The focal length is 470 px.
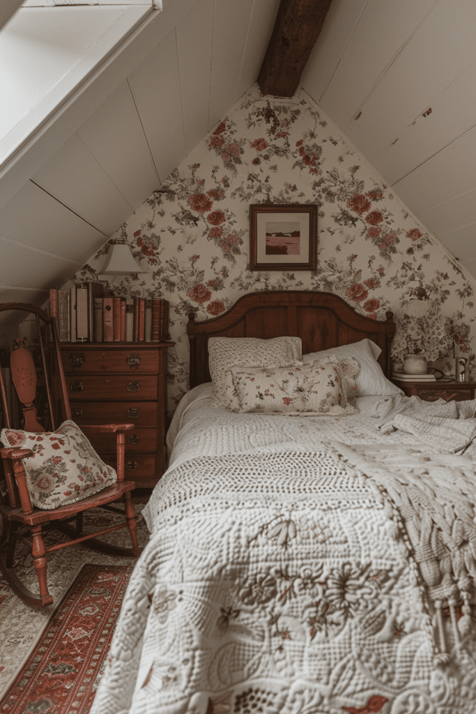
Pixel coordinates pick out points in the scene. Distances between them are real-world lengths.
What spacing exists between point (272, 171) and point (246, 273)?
2.30 ft

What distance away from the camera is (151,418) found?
2.69 meters

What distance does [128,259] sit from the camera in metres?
2.88

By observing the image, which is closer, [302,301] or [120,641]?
[120,641]

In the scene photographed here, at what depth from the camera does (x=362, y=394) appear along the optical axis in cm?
269

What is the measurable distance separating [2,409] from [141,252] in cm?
136

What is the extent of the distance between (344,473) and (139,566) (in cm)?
59

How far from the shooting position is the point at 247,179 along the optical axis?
3.13 metres

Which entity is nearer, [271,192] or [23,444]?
[23,444]

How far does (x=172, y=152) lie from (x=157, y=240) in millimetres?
550

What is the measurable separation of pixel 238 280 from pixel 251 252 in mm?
202

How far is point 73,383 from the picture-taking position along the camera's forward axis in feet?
8.71

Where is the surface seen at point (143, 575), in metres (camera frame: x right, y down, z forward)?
(-0.21, 0.48, 1.05)

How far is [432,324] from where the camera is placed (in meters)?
3.09

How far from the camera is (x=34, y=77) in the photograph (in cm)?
145

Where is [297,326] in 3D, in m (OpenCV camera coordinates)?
(0.39, -0.20, 3.10)

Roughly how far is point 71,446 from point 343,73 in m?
2.40

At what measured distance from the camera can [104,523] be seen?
2.40 metres

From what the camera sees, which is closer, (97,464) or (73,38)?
(73,38)

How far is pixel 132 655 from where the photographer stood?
101 centimetres

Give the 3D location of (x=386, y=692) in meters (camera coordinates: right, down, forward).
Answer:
(0.31, 0.70, 0.98)

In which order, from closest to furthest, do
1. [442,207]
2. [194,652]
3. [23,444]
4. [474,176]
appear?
[194,652] → [23,444] → [474,176] → [442,207]

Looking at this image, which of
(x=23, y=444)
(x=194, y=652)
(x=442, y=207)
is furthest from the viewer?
(x=442, y=207)
